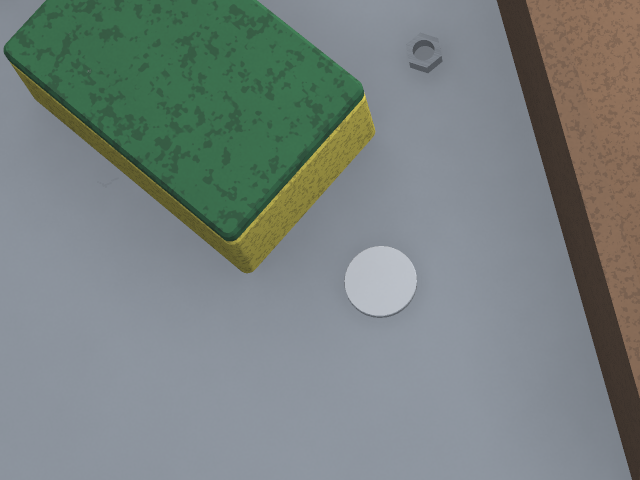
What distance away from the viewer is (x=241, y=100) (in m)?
0.67

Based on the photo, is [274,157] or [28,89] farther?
[28,89]

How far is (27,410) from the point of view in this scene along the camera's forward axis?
2.283 feet

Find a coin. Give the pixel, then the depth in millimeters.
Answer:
[380,281], 692 millimeters

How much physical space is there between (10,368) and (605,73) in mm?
191

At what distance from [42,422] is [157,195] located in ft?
0.24

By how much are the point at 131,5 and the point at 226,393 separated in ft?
0.37

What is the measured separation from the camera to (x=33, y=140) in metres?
0.72

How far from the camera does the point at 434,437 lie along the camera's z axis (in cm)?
68.0

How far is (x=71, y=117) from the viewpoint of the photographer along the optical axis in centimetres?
69.1

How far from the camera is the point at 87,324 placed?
701 millimetres

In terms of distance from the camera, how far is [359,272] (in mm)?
694

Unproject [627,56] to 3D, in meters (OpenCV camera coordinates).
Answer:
(0.089, -0.053, 0.702)

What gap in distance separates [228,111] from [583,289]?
109mm

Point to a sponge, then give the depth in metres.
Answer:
(200, 108), 0.673 metres

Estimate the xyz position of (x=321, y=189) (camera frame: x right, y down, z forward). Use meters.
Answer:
(0.000, -0.014, 0.698)

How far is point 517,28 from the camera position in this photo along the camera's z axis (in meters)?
0.65
